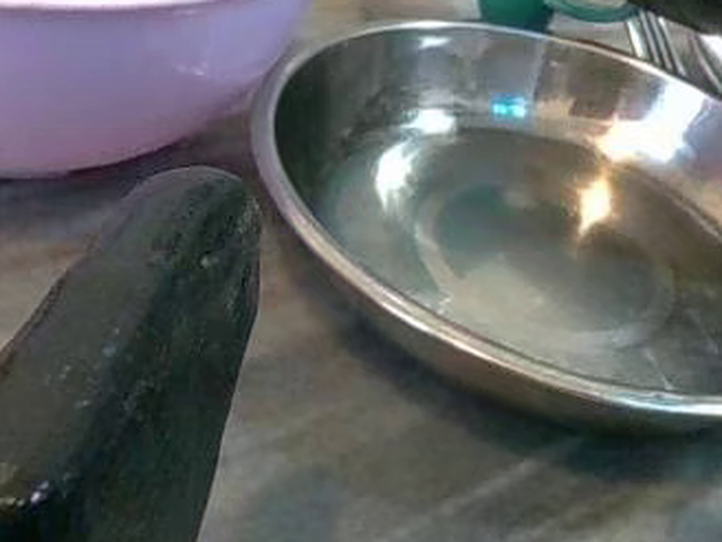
Can you tell how far the surface at (86, 327) is from the camera?
7.0 centimetres
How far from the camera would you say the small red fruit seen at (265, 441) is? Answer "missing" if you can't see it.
missing
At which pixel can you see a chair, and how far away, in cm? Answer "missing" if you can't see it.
missing
